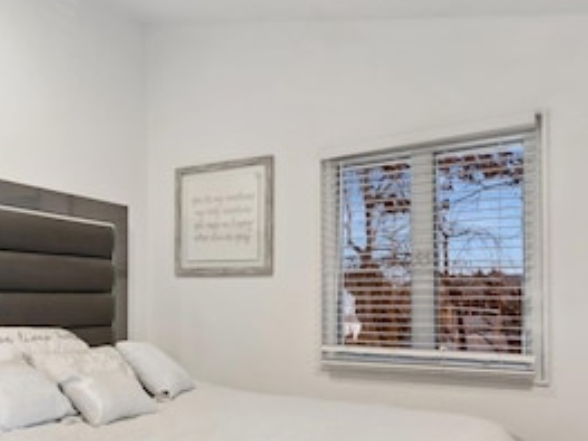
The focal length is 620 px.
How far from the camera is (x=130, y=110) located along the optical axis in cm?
389

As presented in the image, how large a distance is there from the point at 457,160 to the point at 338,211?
618mm

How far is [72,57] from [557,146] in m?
2.47

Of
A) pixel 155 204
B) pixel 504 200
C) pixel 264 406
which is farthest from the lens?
pixel 155 204

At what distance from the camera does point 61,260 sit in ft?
10.0

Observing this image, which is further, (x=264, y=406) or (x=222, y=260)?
(x=222, y=260)

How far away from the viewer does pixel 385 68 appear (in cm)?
346

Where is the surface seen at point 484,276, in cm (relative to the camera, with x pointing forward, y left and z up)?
(320, -86, -29)

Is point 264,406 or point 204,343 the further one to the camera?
point 204,343

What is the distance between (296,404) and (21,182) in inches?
68.9

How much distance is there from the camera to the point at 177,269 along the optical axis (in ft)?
12.5

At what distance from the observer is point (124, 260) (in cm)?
356

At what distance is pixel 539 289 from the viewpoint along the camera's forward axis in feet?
10.1

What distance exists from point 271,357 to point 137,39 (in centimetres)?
218

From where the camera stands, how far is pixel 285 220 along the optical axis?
3.58 m

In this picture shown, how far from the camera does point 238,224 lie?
367cm

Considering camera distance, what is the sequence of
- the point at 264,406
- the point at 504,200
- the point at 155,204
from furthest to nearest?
the point at 155,204 → the point at 504,200 → the point at 264,406

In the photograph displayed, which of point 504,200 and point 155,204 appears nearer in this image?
point 504,200

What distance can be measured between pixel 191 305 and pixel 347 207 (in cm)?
109

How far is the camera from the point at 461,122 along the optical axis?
3271mm

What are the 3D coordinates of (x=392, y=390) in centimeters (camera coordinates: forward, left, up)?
(326, -48, -88)

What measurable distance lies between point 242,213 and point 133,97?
1053mm

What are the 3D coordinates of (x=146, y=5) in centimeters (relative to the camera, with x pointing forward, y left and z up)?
(373, 89, 124)
